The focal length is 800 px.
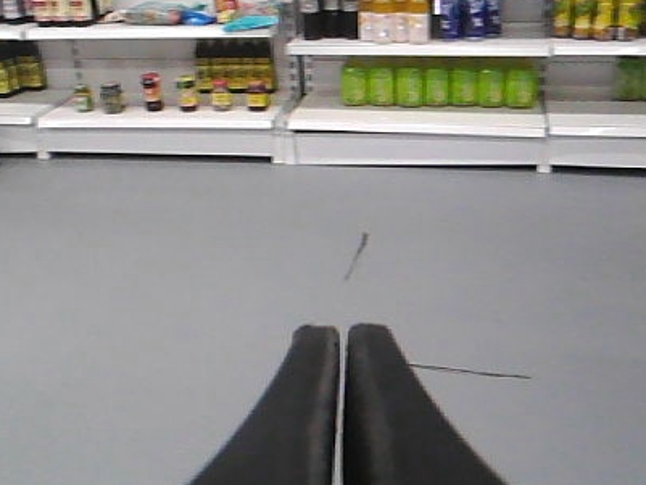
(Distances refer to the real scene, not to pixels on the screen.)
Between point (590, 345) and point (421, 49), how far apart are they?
50.60 inches

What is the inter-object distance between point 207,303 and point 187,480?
24.53 inches

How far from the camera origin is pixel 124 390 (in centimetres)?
172.2

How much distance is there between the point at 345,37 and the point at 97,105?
3.361 ft

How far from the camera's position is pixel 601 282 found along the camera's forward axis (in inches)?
80.35

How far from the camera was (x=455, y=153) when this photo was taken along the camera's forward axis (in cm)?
275.9

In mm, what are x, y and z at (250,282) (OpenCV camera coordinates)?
(-192, 106, 2117)

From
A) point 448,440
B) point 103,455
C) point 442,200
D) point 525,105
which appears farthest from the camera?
point 525,105

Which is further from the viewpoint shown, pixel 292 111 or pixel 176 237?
pixel 292 111

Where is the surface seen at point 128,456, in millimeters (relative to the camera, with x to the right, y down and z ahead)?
(-365, 399, 1544)

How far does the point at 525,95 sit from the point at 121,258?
151.5 cm

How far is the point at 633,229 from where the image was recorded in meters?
2.303

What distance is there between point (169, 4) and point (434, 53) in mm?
1084

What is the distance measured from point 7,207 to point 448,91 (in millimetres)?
1572

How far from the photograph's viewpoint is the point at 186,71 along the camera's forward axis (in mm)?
3218

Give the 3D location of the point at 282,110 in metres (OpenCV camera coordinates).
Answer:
(-0.154, -0.498, 2.976)

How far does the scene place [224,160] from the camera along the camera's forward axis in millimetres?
2946

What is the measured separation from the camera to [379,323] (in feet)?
6.288

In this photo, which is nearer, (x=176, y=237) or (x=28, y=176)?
(x=176, y=237)

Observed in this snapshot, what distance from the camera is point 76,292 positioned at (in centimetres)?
211.3

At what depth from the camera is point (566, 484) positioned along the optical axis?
1.430 meters

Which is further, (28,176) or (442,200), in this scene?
(28,176)

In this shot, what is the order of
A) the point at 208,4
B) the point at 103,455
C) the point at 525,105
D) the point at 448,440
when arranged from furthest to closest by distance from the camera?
the point at 208,4 > the point at 525,105 > the point at 103,455 > the point at 448,440
